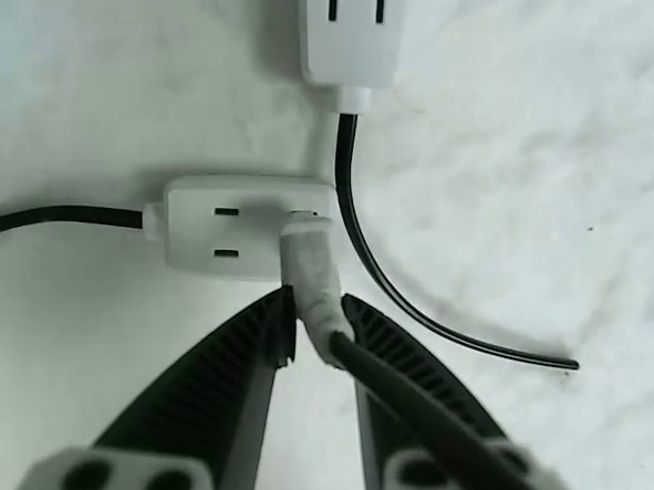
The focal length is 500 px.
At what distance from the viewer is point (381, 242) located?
0.16 metres

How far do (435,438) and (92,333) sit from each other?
12.8 cm

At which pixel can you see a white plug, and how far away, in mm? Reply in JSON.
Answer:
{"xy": [309, 261], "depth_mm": 127}

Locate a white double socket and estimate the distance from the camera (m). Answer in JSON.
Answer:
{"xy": [227, 238], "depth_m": 0.151}

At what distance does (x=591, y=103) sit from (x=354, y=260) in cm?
8.4

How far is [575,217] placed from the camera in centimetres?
15.8

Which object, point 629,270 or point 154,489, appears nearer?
point 154,489

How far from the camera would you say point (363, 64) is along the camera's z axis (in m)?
0.13

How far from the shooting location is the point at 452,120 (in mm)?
150

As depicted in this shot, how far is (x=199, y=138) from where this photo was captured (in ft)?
0.49

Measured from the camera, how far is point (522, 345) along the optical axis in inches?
6.68

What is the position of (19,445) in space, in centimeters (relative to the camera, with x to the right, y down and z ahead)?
(-10.6, 6.9, 17.3)

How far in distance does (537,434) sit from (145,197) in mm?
155

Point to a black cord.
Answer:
(344, 156)

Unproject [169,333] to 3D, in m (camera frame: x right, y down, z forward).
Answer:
(-0.052, 0.029, 0.166)

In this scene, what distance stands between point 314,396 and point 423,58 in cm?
11.5

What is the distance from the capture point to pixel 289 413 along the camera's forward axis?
0.575ft

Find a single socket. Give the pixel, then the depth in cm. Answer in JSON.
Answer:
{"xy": [354, 24], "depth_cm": 12.9}

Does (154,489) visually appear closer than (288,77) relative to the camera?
Yes

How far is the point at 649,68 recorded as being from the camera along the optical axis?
0.15 metres
